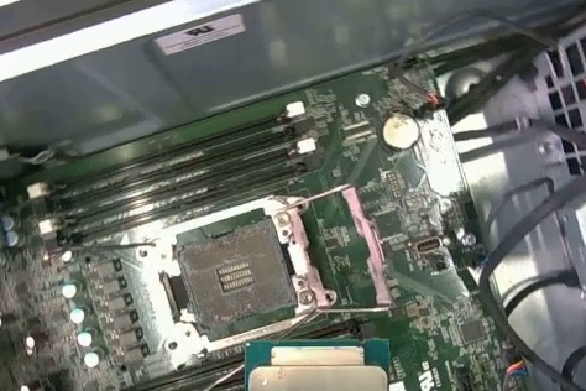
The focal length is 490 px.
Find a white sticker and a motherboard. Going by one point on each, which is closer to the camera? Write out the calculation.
White sticker: pixel (220, 29), depth ~ 17.1 cm
Motherboard: pixel (105, 282), depth ~ 28.1 cm
Comparison: 17.1 < 28.1
Closer to the camera: white sticker
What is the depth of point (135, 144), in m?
0.283
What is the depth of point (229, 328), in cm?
28.4
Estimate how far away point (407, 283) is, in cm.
28.6
